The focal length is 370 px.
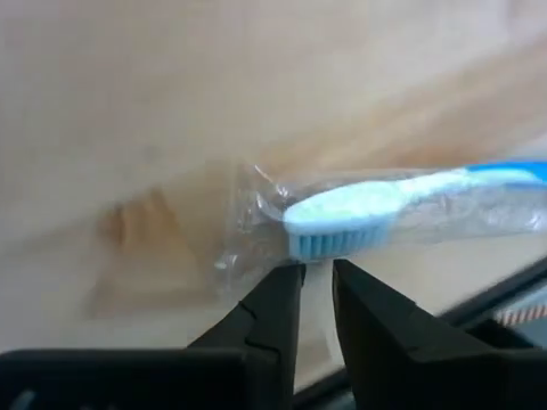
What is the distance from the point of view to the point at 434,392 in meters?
0.048

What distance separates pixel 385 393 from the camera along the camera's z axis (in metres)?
0.065

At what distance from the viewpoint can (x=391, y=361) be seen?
62 mm

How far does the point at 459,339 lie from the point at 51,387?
58 mm

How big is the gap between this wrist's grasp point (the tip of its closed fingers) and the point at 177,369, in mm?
77

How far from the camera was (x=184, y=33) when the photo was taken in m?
0.081

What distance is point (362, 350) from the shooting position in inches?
3.04

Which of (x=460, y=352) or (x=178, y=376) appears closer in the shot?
(x=178, y=376)

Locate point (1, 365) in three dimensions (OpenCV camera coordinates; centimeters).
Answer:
(-2.6, 1.6, 3.6)

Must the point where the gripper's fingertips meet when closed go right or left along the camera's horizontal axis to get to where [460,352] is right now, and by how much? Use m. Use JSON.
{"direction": "right", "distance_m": 0.017}

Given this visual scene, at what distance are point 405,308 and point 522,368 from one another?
39mm

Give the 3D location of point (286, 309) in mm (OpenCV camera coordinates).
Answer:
(3, 21, 74)

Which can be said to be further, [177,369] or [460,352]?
[460,352]

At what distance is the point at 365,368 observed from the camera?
0.076 m

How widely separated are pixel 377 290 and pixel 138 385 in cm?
5.8

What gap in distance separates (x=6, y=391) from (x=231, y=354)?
23mm

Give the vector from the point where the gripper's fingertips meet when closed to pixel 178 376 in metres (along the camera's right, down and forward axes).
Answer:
(-0.022, -0.003, -0.073)

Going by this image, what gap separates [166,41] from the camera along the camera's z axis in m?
0.081

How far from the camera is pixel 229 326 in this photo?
0.065m

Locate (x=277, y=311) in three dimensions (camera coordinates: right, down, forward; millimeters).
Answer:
(1, 21, 73)

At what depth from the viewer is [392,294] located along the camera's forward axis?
80 millimetres

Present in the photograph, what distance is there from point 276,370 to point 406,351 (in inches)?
0.82

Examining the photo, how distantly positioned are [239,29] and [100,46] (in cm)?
3.0
